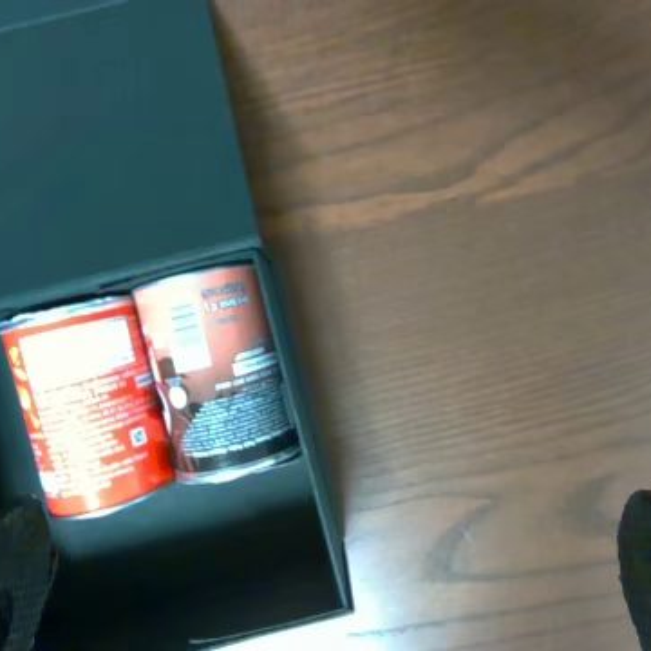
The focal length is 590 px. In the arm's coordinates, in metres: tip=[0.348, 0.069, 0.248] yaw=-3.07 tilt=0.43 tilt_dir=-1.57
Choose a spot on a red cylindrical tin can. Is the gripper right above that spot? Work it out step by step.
Red cylindrical tin can: pixel (80, 364)
Spot straight below the gripper: (314, 380)
Offset right in the picture ≈ -0.113 m
Offset up in the picture ≈ 0.014 m
Picture right, in the arm's axes = (cos(yaw), sin(yaw)) = (cos(-3.07), sin(-3.07)) = (-0.997, -0.072)
Picture up, in the arm's axes = (-sin(yaw), cos(yaw)) = (0.072, -0.997)
Move = offset right × picture right + offset up × picture up = -0.113 × (-0.997, -0.072) + 0.014 × (0.072, -0.997) = (0.114, -0.006) m
Goal = tip + move = (0.348, 0.069) + (0.114, -0.006) = (0.462, 0.063) m
Distance to move = √(0.114² + (-0.006)²) = 0.114 m
Lined up (within 0.02 m)? 0.114 ≥ 0.02, so no
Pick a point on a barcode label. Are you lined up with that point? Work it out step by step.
Barcode label: pixel (188, 335)
Spot straight below the gripper: (314, 380)
Offset right in the picture ≈ -0.061 m
Offset up in the picture ≈ 0.027 m
Picture right, in the arm's axes = (cos(yaw), sin(yaw)) = (cos(-3.07), sin(-3.07)) = (-0.997, -0.072)
Picture up, in the arm's axes = (-sin(yaw), cos(yaw)) = (0.072, -0.997)
Move = offset right × picture right + offset up × picture up = -0.061 × (-0.997, -0.072) + 0.027 × (0.072, -0.997) = (0.063, -0.023) m
Goal = tip + move = (0.348, 0.069) + (0.063, -0.023) = (0.411, 0.046) m
Distance to move = √(0.063² + (-0.023)²) = 0.067 m
Lined up (within 0.02 m)? 0.067 ≥ 0.02, so no
